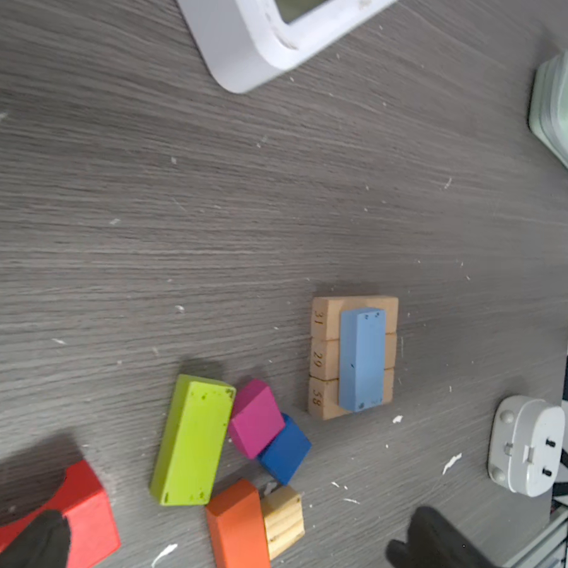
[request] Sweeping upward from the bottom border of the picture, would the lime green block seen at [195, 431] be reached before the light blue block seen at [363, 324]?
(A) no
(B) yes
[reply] (B) yes
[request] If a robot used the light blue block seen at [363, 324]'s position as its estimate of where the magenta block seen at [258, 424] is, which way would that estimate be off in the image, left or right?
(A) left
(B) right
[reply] (B) right
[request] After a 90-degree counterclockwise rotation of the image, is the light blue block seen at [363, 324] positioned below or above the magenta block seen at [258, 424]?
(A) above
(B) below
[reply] (A) above
